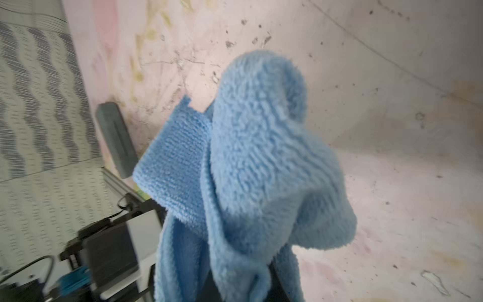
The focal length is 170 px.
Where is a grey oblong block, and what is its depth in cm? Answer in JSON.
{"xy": [115, 138], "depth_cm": 37.6}
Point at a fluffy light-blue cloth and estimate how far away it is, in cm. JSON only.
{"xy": [261, 156], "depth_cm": 5.6}
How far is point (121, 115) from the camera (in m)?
0.392
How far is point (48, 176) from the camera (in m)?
0.508
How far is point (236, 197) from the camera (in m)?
0.060
